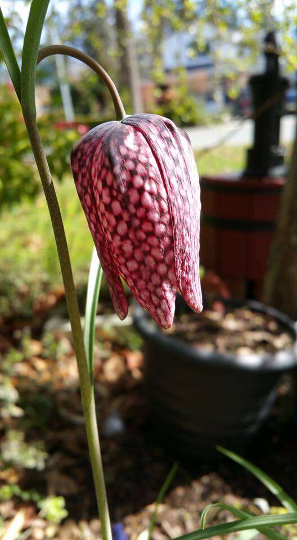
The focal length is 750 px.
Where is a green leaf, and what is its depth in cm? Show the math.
Location: (91, 308)
Endpoints: (91, 385), (95, 248)
Size in the image = √((95 - 91)² + (385 - 248)²) = 137 px
Real size ≈ 3.0 cm
Depth = focal length × real size / size in the image = 750 × 3.0 / 137 = 16.4 cm
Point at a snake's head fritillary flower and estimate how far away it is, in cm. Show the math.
Location: (142, 210)
Endpoints: (124, 119), (166, 327)
Size in the image = √((166 - 124)² + (327 - 119)²) = 212 px
Real size ≈ 4.1 cm
Depth = focal length × real size / size in the image = 750 × 4.1 / 212 = 14.5 cm
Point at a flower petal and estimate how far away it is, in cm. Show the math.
Location: (137, 219)
Endpoints: (115, 128), (162, 325)
Size in the image = √((162 - 115)² + (325 - 128)²) = 203 px
Real size ≈ 3.9 cm
Depth = focal length × real size / size in the image = 750 × 3.9 / 203 = 14.4 cm
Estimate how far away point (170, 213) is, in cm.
14.5
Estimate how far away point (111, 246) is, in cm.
14.8
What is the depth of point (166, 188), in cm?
14.5
